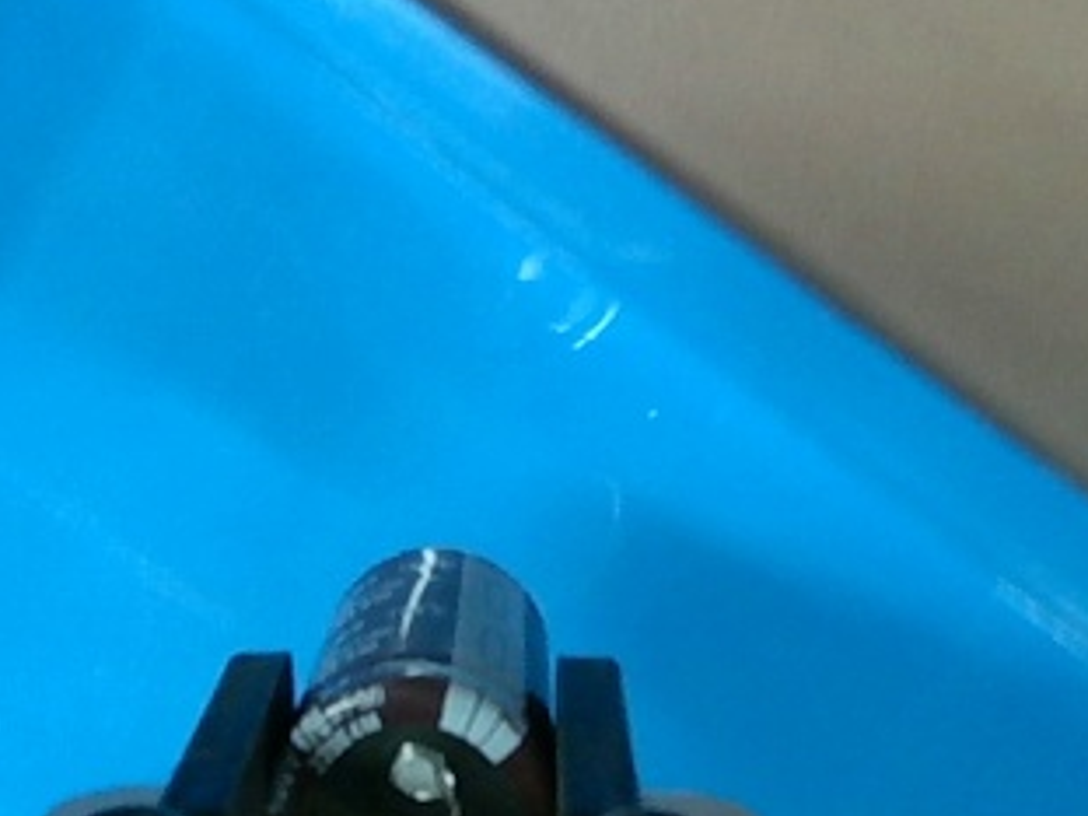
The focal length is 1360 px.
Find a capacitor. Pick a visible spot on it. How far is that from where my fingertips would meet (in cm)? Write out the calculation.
Where the fingertips would meet: pixel (419, 784), depth: about 16.4 cm
Capacitor: pixel (411, 796), depth: about 12.9 cm
Forward = object depth - fingertip depth = 12.9 - 16.4 = -3.5 cm
Right of the fingertips: about 0.1 cm
Down from the fingertips: about -1.2 cm
Straight-line distance = sqrt(forward^2 + right^2 + down^2) = sqrt((-3.5)^2 + 0.1^2 + (-1.2)^2) = 3.7 cm
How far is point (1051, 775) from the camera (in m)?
0.227
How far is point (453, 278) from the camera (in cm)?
23.5
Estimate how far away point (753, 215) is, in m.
0.222
